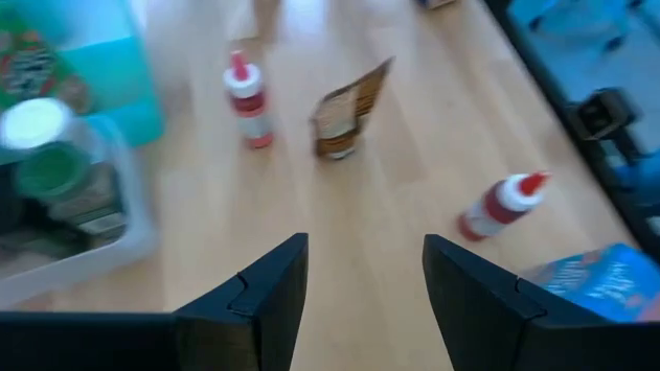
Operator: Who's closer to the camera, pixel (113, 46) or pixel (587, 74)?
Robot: Comparing how far pixel (113, 46) and pixel (587, 74) are from the camera, the nearer is pixel (113, 46).
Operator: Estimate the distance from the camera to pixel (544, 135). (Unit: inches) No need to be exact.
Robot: The camera is separated from pixel (544, 135) by 16 inches.
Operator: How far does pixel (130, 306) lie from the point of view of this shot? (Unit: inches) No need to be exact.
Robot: The picture puts pixel (130, 306) at a depth of 12 inches.
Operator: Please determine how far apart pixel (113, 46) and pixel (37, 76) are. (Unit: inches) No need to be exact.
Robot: Straight-line distance, pixel (113, 46) to pixel (37, 76): 5 inches.
